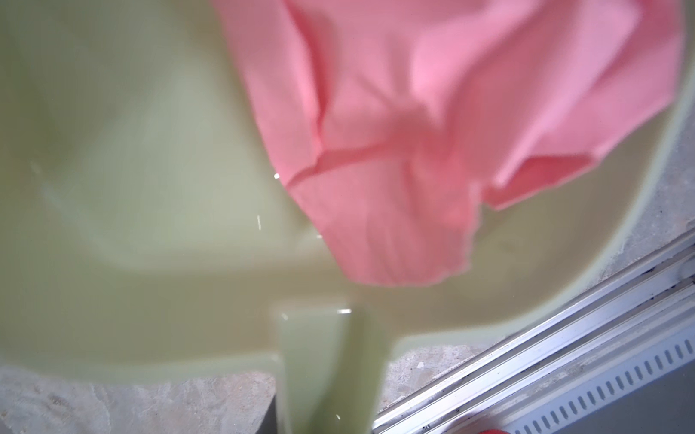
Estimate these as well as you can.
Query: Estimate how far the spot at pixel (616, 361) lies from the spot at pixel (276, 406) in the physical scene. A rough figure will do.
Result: Approx. 45 centimeters
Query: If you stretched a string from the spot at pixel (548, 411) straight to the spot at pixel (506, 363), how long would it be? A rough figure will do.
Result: Approx. 8 centimeters
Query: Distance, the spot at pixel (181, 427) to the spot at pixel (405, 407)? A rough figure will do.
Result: Approx. 26 centimeters
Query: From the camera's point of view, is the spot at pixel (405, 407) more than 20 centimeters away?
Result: Yes
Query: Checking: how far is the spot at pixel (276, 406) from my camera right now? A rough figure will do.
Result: Approx. 7 centimeters
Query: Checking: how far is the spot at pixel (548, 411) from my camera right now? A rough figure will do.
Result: Approx. 36 centimeters
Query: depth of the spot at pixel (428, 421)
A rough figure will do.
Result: Approx. 34 centimeters
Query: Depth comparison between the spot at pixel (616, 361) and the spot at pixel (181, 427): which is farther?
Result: The spot at pixel (616, 361)
